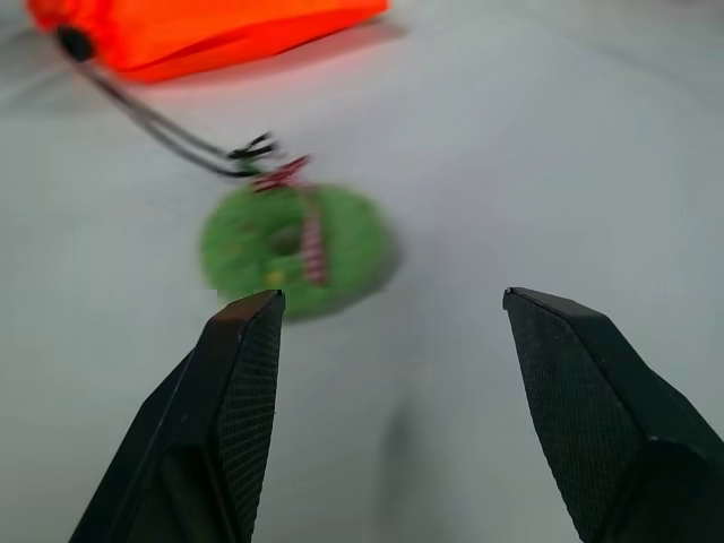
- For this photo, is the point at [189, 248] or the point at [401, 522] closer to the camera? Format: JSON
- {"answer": "point at [401, 522]"}
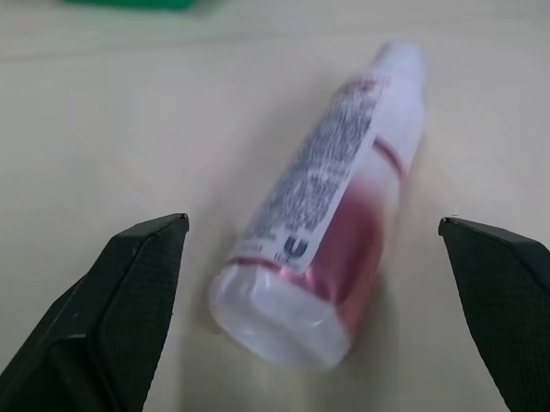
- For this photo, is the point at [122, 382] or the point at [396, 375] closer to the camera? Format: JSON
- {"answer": "point at [122, 382]"}
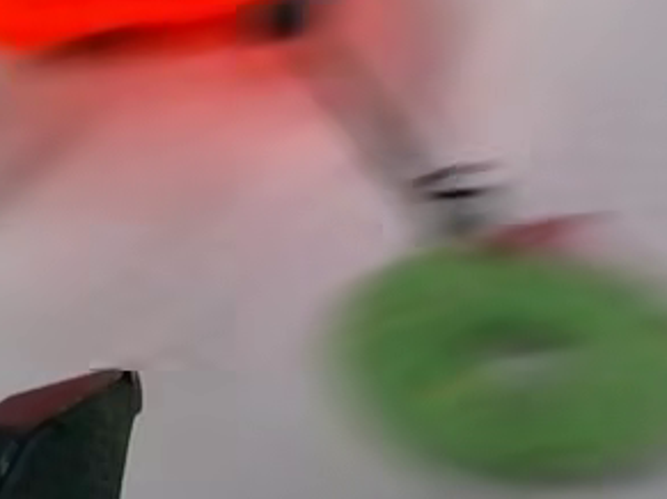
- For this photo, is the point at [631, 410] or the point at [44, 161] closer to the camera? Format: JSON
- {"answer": "point at [631, 410]"}
